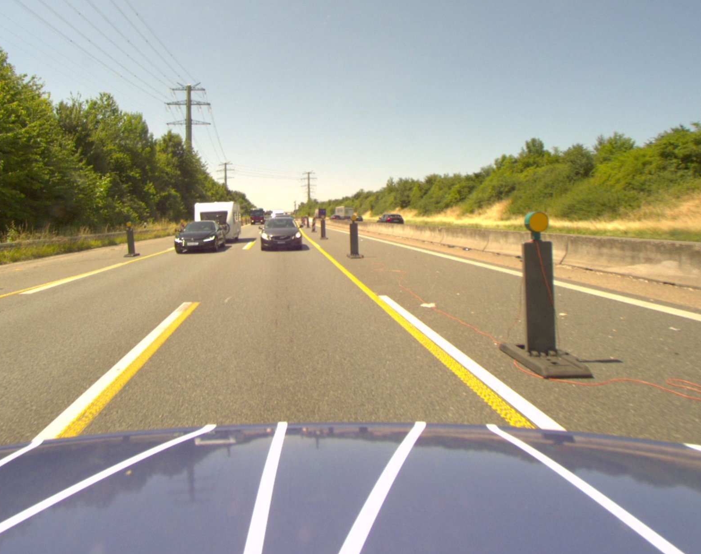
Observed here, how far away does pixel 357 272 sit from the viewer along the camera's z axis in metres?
11.8

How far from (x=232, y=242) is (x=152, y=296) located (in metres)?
15.2

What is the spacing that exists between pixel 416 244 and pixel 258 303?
1385 cm

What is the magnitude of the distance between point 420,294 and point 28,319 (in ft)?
23.8

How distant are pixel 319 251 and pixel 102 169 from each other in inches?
977

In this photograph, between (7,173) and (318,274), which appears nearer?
(318,274)

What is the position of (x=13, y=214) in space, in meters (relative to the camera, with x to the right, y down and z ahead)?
(-17.12, -3.02, 17.88)

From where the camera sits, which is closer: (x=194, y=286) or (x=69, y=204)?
(x=194, y=286)

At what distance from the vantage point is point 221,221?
2282 centimetres

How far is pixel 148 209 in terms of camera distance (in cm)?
3674

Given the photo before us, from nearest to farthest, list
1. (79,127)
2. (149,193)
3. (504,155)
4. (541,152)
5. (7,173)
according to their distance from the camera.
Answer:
(7,173)
(79,127)
(149,193)
(541,152)
(504,155)

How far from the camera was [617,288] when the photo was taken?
9.34 m

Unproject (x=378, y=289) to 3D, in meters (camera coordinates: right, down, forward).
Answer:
(0.49, 0.24, 9.12)

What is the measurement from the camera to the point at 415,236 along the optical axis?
23.3 metres

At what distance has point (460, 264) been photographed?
43.4 feet

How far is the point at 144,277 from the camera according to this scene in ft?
35.6

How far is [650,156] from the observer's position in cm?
4029

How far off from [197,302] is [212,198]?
72.7 metres

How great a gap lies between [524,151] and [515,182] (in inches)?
556

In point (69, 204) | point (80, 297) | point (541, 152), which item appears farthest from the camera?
point (541, 152)

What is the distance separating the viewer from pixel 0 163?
1771 centimetres

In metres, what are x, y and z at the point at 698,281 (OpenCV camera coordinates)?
(6.07, -0.01, 8.56)
